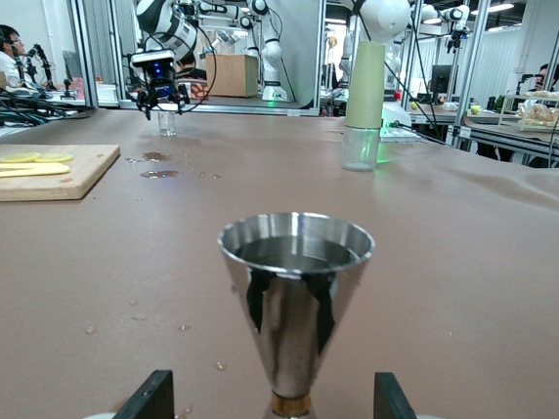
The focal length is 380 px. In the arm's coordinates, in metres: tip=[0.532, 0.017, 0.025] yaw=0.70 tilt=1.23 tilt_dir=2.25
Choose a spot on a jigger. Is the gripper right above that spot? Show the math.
Jigger: at (295, 323)
Going straight down, the gripper lands at: (274, 381)
Offset right in the picture: about 0.008 m
Offset up in the picture: about -0.036 m (measured parallel to the ground, though from here the point appears above the landing spot)
Picture right, in the arm's axes = (cos(yaw), sin(yaw)) = (cos(0.70), sin(0.70)) = (0.765, 0.644)
Picture up, in the arm's axes = (-sin(yaw), cos(yaw)) = (-0.644, 0.765)
Move = offset right * picture right + offset up * picture up = 0.008 * (0.765, 0.644) + (-0.036) * (-0.644, 0.765) = (0.029, -0.022) m
Goal = tip + move = (0.532, 0.017) + (0.029, -0.022) = (0.561, -0.005) m
Distance to move = sqrt(0.029^2 + (-0.022)^2) = 0.036 m
Lined up (within 0.02 m)? 0.036 >= 0.02, so no
